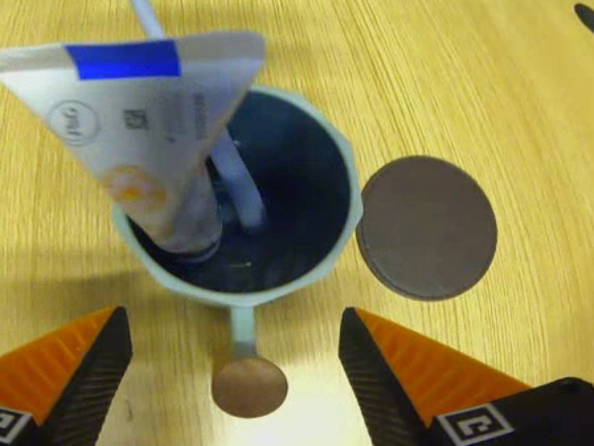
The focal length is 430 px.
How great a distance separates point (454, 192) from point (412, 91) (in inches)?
3.87

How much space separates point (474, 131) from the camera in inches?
12.70

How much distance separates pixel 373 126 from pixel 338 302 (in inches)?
5.78

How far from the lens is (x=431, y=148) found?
0.312 metres

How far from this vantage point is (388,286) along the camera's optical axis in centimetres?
28.0

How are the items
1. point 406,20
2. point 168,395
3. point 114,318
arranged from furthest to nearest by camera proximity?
1. point 406,20
2. point 168,395
3. point 114,318

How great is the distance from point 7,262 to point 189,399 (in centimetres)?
15.5

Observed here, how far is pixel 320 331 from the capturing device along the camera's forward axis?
0.265 m

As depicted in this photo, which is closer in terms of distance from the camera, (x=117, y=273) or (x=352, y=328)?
(x=352, y=328)

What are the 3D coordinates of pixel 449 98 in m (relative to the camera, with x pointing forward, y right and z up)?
(0.326, 0.132, 0.111)

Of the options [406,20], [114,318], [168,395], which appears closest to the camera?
[114,318]

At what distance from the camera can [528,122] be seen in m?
0.336

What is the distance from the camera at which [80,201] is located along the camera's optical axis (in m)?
0.253

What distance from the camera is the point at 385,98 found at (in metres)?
0.314

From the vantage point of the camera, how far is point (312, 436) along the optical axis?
0.829 feet

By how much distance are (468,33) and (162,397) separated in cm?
42.9

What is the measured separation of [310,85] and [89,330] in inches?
9.91

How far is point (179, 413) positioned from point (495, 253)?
0.826 feet

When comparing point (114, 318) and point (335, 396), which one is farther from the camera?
point (335, 396)

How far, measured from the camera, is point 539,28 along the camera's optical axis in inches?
14.96

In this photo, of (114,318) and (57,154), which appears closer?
(114,318)

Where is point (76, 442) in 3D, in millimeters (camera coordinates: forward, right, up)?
(88, -53, -71)

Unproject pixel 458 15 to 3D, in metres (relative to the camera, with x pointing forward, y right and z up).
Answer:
(0.355, 0.172, 0.222)
